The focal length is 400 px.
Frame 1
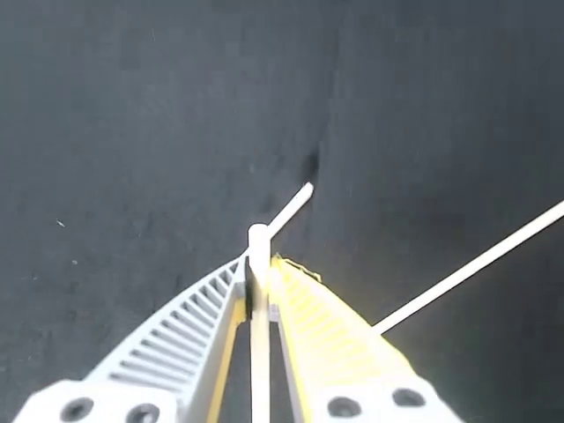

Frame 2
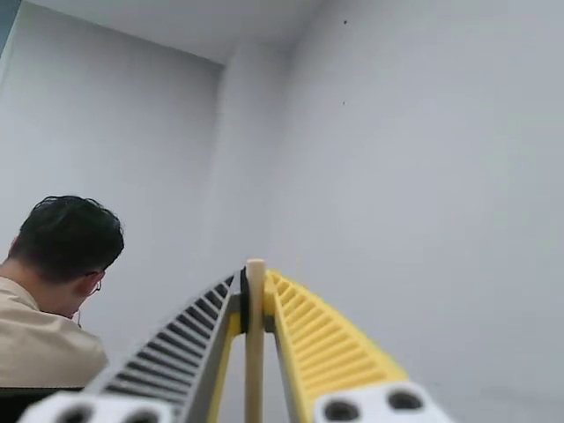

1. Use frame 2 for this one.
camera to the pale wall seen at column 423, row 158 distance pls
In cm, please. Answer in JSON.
{"result_cm": 91.7}
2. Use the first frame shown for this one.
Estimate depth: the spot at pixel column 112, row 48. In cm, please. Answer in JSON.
{"result_cm": 27.0}
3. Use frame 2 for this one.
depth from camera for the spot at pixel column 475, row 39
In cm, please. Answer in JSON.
{"result_cm": 84.6}
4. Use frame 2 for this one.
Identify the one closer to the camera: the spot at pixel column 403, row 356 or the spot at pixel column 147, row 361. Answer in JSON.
{"result": "spot at pixel column 147, row 361"}
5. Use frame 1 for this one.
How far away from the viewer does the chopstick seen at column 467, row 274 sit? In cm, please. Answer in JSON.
{"result_cm": 23.7}
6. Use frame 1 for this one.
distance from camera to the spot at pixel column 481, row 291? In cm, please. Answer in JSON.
{"result_cm": 23.5}
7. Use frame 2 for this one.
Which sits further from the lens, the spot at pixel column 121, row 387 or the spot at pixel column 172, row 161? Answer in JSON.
{"result": "spot at pixel column 172, row 161"}
